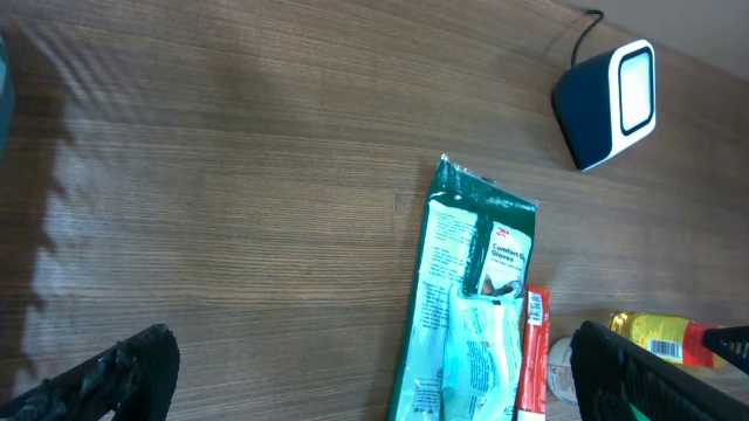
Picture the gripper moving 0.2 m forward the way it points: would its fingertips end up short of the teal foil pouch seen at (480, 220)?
Yes.

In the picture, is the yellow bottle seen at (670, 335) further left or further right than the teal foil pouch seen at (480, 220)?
Right.

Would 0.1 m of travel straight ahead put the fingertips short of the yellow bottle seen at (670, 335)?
Yes.

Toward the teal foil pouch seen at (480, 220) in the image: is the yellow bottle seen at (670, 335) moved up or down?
Up.

